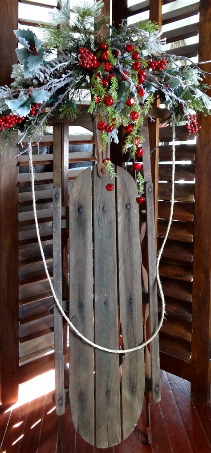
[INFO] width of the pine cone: 6 cm
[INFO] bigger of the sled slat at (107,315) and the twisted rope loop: The sled slat
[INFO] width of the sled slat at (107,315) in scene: 7 cm
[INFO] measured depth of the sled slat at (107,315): 193 cm
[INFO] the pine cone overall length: 13 cm
